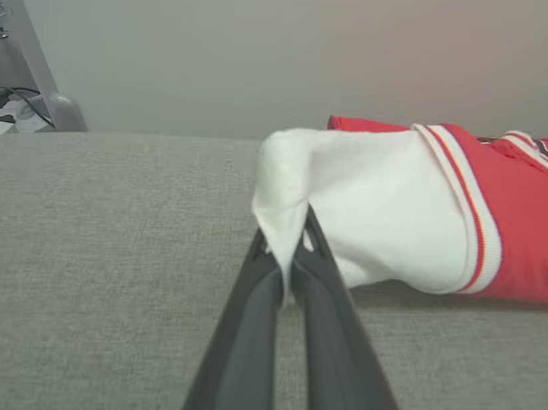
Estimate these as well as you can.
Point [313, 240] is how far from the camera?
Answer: 8.6 cm
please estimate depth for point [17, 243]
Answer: 17.1 cm
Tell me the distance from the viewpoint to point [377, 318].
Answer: 15.9 cm
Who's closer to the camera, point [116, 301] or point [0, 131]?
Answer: point [116, 301]
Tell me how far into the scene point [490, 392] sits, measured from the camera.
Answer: 14.0 cm
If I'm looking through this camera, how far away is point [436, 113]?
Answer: 47.8 cm
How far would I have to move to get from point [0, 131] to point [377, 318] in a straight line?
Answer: 64.9 cm
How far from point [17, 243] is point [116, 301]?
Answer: 6.9 cm
